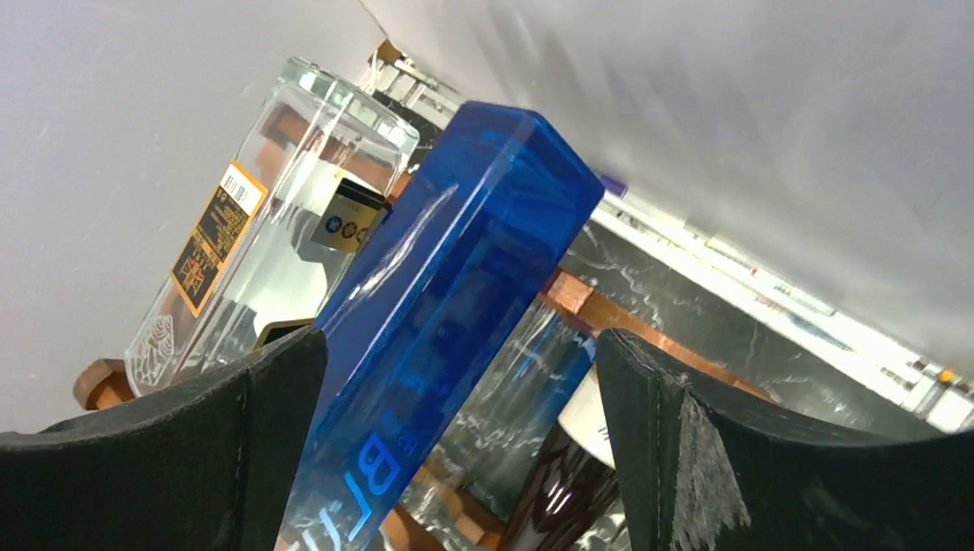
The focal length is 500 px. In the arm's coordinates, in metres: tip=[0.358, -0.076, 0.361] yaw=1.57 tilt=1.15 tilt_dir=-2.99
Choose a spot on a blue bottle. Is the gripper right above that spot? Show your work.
Blue bottle: at (451, 270)
Going straight down, the gripper lands at: (592, 385)
Offset right in the image ≈ -0.020 m
Offset up in the image ≈ 0.034 m
Image right, in the arm's axes = (cos(yaw), sin(yaw)) = (cos(1.57), sin(1.57)) = (0.001, 1.000)
Image up, in the arm's axes = (-sin(yaw), cos(yaw)) = (-1.000, 0.001)
Move = offset right * image right + offset up * image up = -0.020 * (0.001, 1.000) + 0.034 * (-1.000, 0.001) = (-0.034, -0.020) m
Goal = tip + move = (0.358, -0.076) + (-0.034, -0.020) = (0.324, -0.096) m
Length of the move = sqrt((-0.034)^2 + (-0.020)^2) = 0.039 m
Lined up (within 0.02 m)? 0.039 >= 0.02, so no
